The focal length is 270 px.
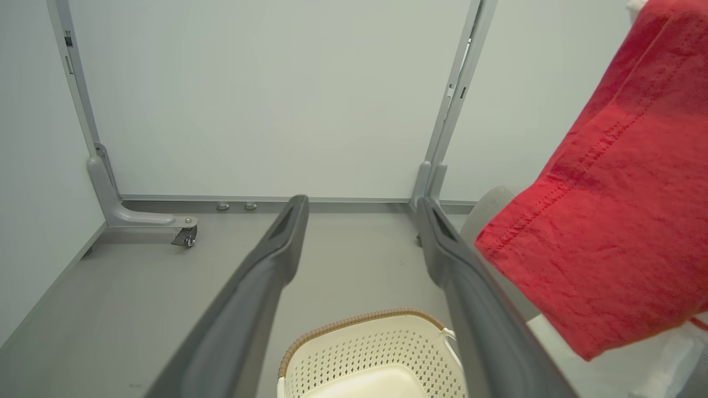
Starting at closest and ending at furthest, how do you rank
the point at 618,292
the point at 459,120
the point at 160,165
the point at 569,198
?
the point at 618,292 → the point at 569,198 → the point at 160,165 → the point at 459,120

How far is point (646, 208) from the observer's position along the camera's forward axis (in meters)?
0.125

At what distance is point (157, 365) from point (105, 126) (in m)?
0.580

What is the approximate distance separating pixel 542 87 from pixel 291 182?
903 millimetres

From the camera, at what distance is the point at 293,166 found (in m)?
0.839

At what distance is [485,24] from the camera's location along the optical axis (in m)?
0.759

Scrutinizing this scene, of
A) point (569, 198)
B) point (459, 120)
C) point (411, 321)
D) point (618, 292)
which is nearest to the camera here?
point (618, 292)

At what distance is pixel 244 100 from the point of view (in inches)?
27.94

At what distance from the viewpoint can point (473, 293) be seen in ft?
0.218

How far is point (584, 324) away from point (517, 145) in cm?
102.1

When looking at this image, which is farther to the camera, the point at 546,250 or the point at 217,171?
the point at 217,171

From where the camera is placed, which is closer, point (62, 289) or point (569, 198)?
point (569, 198)

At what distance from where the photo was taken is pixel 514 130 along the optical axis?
96.2 centimetres

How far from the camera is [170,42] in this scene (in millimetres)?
604

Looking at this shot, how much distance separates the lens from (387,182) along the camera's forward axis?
953 millimetres

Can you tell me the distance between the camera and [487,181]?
1054 mm

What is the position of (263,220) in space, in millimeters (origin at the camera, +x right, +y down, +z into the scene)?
(-297, 95, 885)

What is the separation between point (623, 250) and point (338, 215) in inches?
34.53

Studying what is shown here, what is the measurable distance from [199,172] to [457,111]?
0.814 m

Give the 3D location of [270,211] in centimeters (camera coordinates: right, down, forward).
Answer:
(-28.8, 7.1, 92.8)

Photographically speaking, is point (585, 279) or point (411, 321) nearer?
point (585, 279)

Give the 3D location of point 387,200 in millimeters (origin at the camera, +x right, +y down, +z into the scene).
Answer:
(122, 36, 993)

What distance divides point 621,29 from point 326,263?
1226mm
